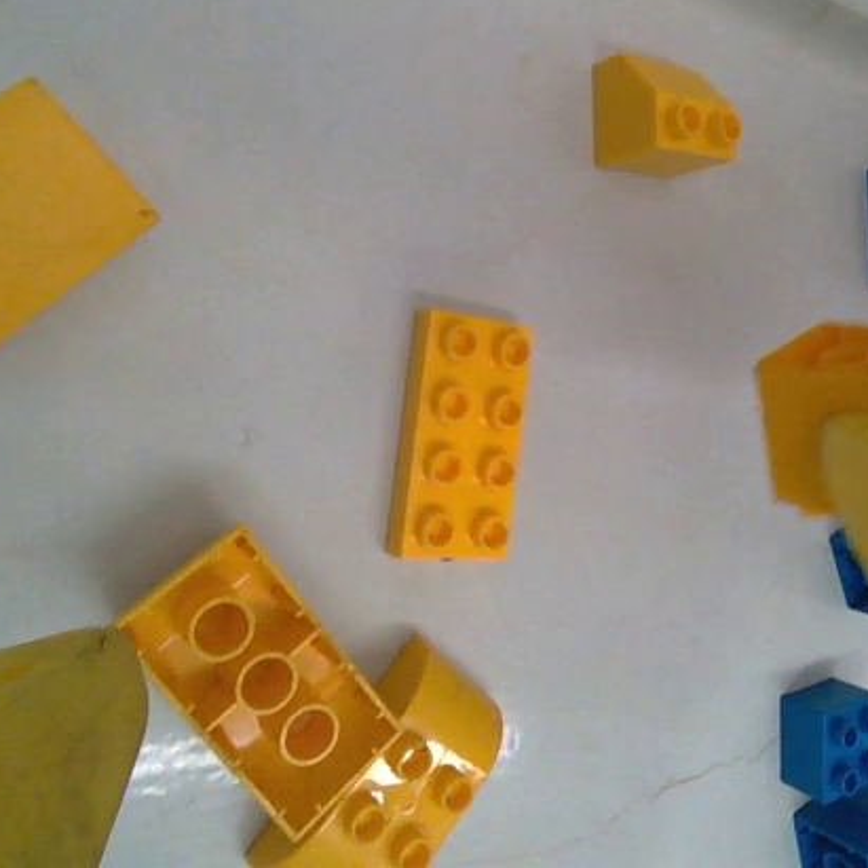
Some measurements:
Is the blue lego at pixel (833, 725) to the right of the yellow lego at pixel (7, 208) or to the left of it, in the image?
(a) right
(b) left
a
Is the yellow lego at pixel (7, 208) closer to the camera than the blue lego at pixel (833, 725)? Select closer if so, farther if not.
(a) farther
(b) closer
b
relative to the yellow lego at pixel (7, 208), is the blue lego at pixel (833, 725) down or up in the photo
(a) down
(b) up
a
